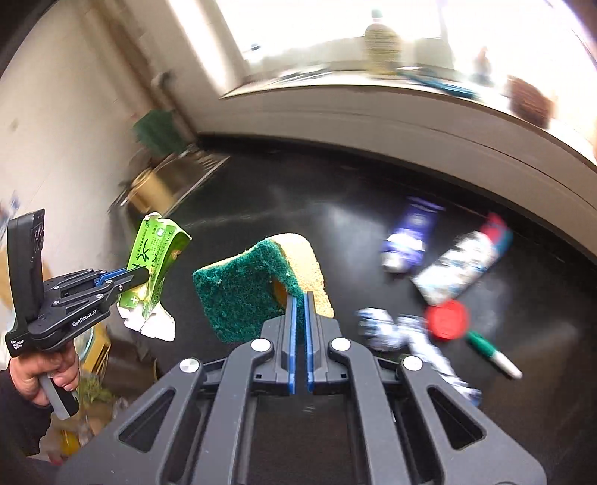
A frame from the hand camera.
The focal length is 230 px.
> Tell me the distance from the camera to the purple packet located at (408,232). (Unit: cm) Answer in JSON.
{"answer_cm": 29.7}
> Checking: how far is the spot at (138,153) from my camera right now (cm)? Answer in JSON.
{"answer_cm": 86.5}
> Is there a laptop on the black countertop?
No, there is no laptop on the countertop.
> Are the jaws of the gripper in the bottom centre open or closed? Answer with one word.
Closed
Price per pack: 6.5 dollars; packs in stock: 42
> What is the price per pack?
6.5 dollars
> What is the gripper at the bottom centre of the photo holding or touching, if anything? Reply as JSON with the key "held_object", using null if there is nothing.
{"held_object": "green and yellow sponge"}
